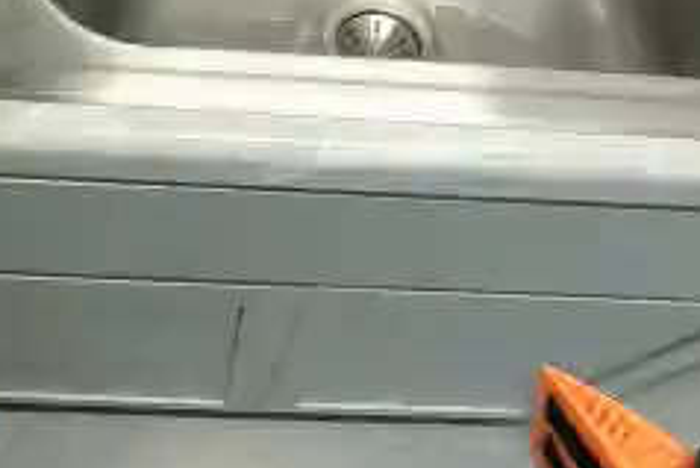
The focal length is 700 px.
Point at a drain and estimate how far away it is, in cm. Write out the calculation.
Location: (377, 33)
Endpoints: (333, 30), (422, 30)
Apparent span = 422 - 333 = 89 px
True span ~ 8.7 cm
Depth = focal length * true span / apparent span = 700 * 8.7 / 89 = 68.4 cm
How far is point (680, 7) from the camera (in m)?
0.628
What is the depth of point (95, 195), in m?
0.412
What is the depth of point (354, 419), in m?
1.141
